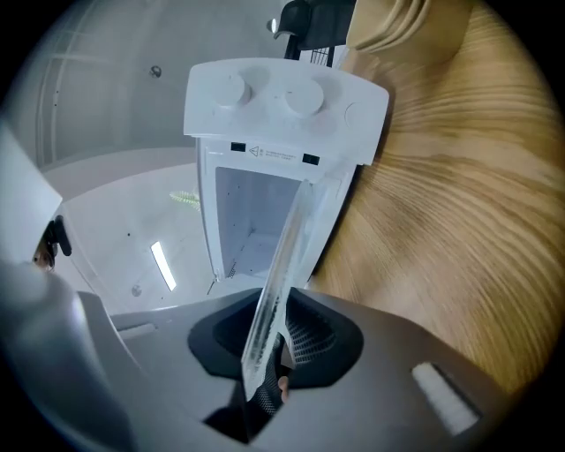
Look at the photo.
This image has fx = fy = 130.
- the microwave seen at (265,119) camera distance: 12 cm
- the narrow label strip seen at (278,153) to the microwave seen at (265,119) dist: 5 cm
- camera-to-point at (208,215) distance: 22 cm
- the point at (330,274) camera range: 22 cm
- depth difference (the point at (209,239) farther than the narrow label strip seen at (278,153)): 9 cm
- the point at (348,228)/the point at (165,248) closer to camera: The point at (348,228)
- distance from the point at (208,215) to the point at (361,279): 26 cm
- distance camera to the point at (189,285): 342 cm
